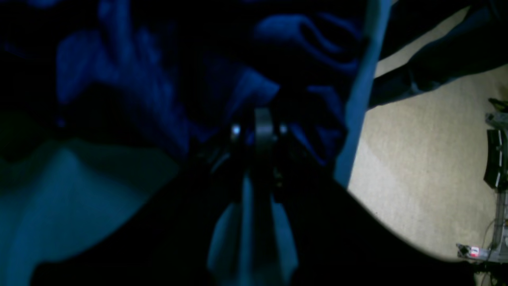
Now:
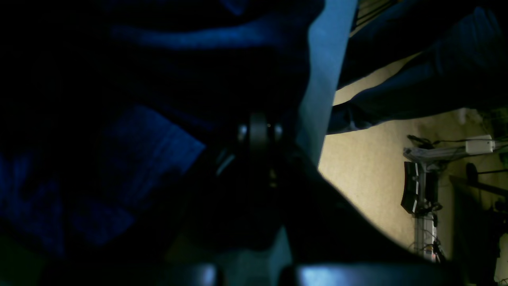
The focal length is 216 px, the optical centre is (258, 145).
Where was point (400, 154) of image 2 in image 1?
[482, 121]
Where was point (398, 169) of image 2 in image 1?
[480, 138]
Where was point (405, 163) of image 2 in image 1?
[488, 131]
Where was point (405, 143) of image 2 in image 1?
[486, 108]
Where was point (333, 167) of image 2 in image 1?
[395, 141]
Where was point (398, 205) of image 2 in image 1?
[481, 180]
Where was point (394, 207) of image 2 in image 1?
[476, 183]
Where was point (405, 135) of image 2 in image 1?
[486, 99]
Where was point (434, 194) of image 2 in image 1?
out of view
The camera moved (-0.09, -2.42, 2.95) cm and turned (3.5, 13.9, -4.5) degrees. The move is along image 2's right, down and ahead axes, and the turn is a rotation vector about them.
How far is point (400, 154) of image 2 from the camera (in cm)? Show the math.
Match in image 1: (482, 121)
Lens distortion: small
Corrected for the turn = (482, 121) rotated by (-3.5, -13.9, 4.5) degrees = (394, 150)
Shift in x = 394 - 400 = -6 px, too small to triangulate
Depth by eye: about 142.1 cm
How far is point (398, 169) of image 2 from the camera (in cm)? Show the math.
Match in image 1: (480, 138)
Lens distortion: small
Corrected for the turn = (480, 138) rotated by (-3.5, -13.9, 4.5) degrees = (392, 164)
Shift in x = 392 - 398 = -6 px, too small to triangulate
Depth by eye: about 138.4 cm
